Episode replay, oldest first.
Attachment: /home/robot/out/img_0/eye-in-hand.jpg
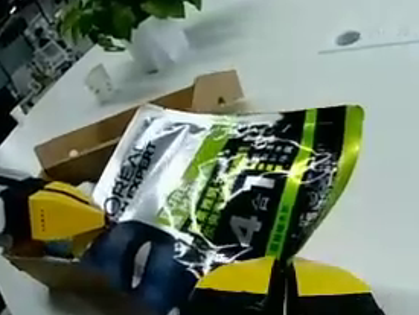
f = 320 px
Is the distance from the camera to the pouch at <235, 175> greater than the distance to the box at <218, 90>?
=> no
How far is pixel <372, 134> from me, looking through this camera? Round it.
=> 29 cm
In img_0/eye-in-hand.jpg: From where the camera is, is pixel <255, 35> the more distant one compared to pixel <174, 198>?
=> yes
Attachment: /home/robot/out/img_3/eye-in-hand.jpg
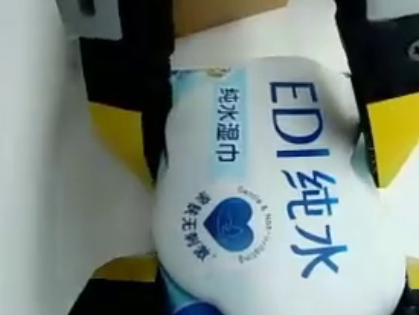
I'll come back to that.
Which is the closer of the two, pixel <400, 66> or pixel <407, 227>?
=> pixel <400, 66>
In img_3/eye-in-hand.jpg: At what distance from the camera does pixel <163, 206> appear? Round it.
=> 10 cm
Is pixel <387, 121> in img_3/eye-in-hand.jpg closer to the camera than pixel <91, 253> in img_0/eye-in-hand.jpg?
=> yes
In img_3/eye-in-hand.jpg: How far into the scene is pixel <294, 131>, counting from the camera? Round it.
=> 10 cm
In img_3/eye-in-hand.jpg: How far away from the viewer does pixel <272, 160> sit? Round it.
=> 9 cm
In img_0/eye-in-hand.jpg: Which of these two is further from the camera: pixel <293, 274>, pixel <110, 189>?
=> pixel <110, 189>
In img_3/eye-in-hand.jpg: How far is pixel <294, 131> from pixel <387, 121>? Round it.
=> 3 cm
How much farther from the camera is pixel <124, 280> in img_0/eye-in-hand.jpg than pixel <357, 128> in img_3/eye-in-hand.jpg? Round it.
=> 6 cm
